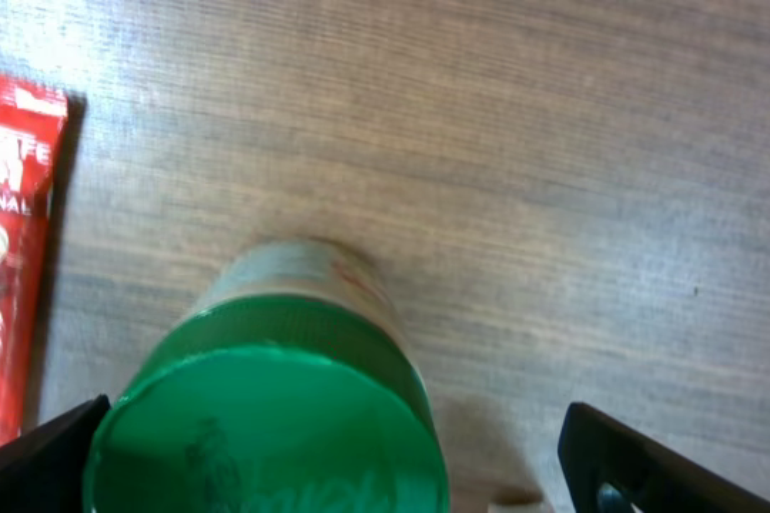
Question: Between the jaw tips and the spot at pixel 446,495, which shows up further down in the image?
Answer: the spot at pixel 446,495

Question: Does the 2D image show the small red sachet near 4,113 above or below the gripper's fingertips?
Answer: above

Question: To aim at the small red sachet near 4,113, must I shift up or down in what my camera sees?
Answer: up

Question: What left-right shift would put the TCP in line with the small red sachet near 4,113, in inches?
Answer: 3.9 inches to the left

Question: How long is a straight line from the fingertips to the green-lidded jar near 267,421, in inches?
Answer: ~1.1 inches

